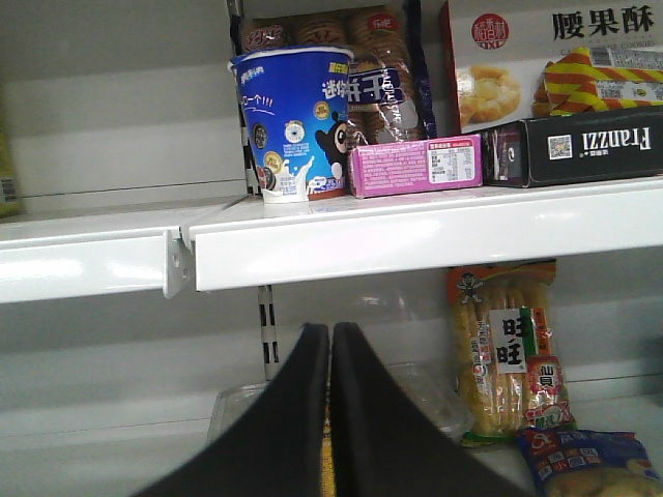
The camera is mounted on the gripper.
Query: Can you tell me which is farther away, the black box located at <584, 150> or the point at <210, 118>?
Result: the point at <210, 118>
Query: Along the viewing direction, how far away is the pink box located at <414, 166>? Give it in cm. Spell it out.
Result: thirty-four centimetres
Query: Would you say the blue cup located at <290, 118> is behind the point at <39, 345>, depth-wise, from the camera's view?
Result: no
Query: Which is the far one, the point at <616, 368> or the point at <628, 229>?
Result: the point at <616, 368>
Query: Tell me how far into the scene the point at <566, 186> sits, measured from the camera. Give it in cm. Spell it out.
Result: twenty-seven centimetres
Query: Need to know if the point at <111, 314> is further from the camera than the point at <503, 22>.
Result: yes
